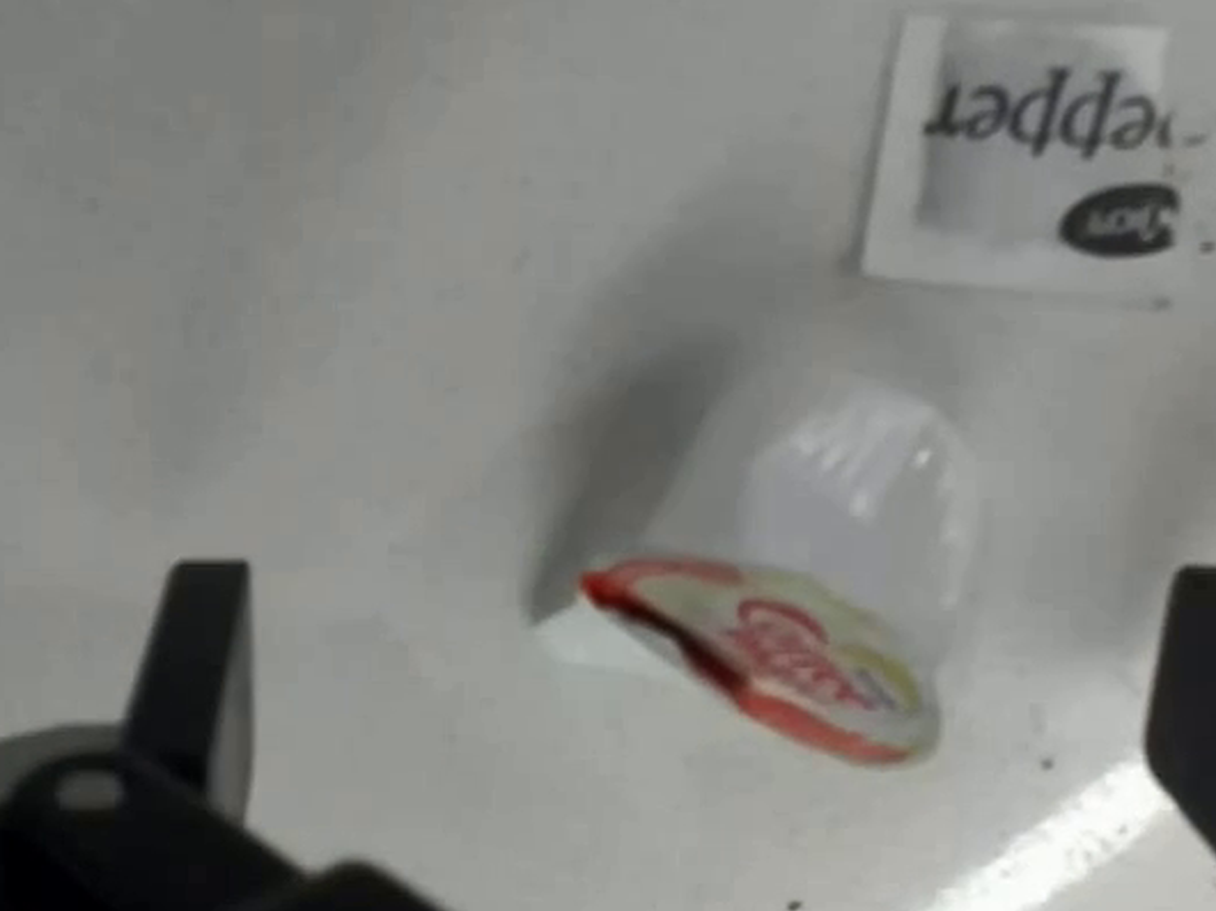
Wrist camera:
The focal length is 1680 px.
Is the torn pepper packet at (1026, 159)'s width under 2 inches? Return a boolean.
Answer:
True
